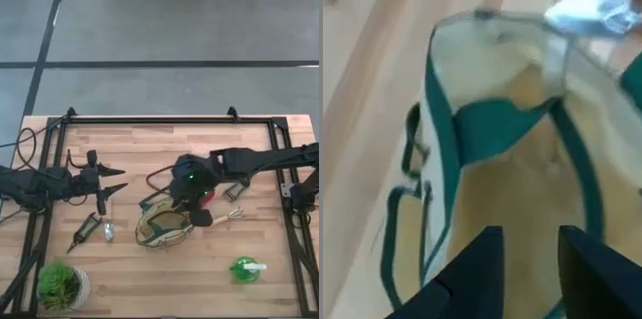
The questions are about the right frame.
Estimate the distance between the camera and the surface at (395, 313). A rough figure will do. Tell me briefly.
The depth at the surface at (395, 313) is 6 cm.

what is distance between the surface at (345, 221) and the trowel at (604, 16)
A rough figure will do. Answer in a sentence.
The distance separating the surface at (345, 221) and the trowel at (604, 16) is roughly 27 cm.

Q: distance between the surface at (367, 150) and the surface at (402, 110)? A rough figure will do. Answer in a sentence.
A string stretched from the surface at (367, 150) to the surface at (402, 110) would measure 4 cm.

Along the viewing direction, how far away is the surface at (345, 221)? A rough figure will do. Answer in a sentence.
The range from the camera to the surface at (345, 221) is 34 cm.

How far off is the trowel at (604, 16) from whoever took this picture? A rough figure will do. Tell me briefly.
The depth at the trowel at (604, 16) is 35 cm.

